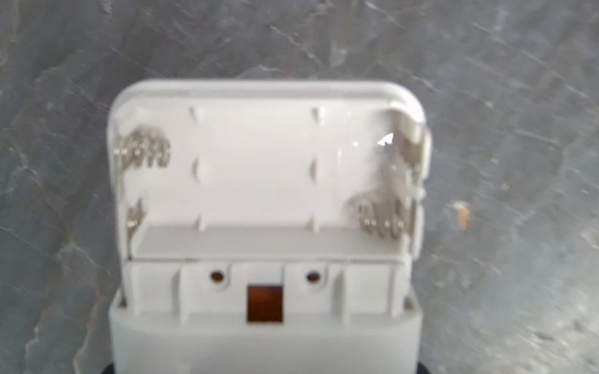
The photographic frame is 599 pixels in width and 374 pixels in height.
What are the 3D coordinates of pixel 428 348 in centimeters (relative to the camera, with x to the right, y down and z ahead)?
(4.4, 5.2, 16.8)

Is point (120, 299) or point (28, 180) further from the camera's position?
point (28, 180)

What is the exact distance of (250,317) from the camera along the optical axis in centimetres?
7.8

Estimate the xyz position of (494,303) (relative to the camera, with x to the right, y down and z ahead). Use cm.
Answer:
(6.5, 3.6, 16.2)

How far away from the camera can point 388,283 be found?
78mm

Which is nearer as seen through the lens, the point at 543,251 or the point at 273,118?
the point at 273,118

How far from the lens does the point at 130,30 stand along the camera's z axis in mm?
157

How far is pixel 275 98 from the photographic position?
2.86 inches

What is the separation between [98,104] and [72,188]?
3.4 cm

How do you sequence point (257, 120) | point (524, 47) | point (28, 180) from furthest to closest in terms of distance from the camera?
point (28, 180)
point (524, 47)
point (257, 120)

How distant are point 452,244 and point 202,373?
0.108m

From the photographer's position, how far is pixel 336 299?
0.078m

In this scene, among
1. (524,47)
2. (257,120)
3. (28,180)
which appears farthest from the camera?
(28,180)

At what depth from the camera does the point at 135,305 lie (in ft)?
0.248

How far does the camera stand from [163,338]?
7.5cm

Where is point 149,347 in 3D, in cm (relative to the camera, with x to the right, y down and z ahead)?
(-2.5, 2.5, 7.6)

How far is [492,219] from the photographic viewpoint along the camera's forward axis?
157 millimetres

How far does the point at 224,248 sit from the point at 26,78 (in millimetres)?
140

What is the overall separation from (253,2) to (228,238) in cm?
10.2

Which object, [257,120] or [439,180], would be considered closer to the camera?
[257,120]

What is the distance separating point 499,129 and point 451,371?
80mm

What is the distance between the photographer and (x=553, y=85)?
0.484ft

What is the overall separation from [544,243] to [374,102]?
11.0cm
